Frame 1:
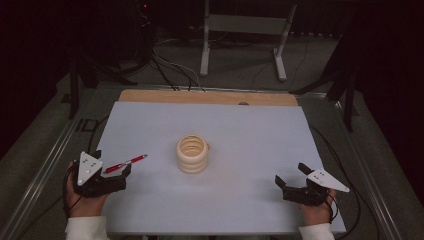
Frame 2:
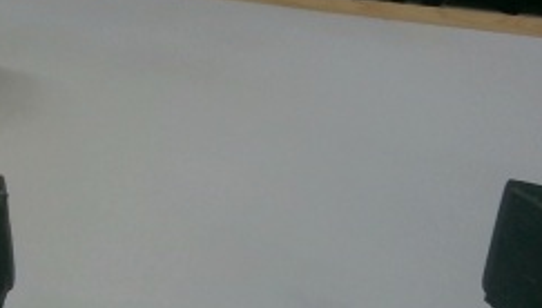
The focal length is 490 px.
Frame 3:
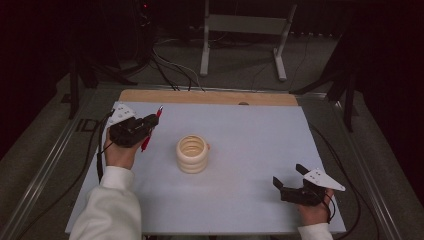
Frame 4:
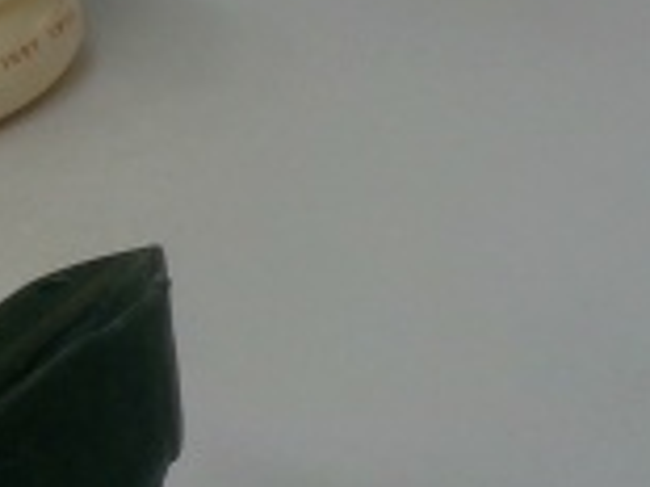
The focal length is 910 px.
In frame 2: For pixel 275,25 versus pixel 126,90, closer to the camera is pixel 126,90.
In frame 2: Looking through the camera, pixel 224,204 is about 23.1 cm away.
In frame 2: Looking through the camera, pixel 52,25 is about 40.8 cm away.
